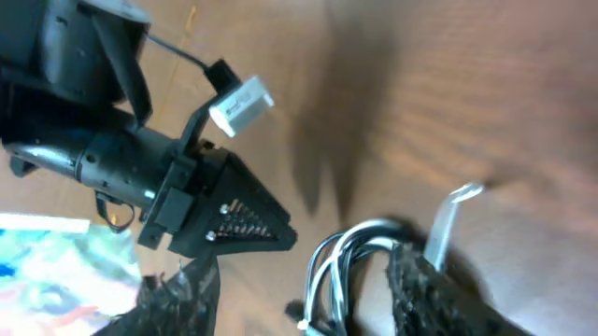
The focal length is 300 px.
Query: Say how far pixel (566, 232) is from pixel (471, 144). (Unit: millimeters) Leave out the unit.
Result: 62
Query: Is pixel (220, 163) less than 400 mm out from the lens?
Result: Yes.
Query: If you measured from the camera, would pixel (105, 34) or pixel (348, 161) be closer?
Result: pixel (105, 34)
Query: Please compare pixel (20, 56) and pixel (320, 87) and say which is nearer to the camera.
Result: pixel (20, 56)
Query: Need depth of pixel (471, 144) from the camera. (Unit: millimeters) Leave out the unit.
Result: 177
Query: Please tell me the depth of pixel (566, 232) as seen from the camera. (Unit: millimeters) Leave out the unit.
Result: 138
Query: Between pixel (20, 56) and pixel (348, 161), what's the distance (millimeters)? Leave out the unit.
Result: 216
